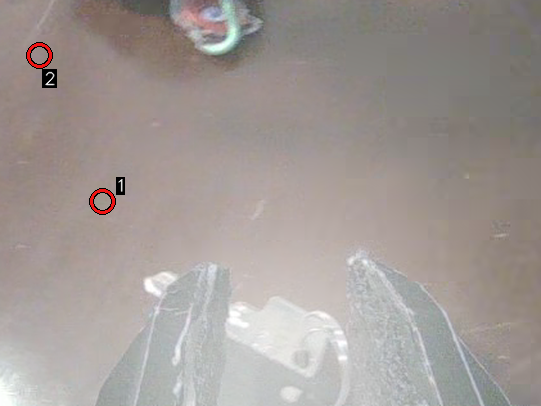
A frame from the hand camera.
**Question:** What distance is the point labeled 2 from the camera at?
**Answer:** 18.3 centimetres

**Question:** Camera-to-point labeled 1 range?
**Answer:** 15.6 centimetres

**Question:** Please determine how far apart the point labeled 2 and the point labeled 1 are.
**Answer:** 6.8 centimetres

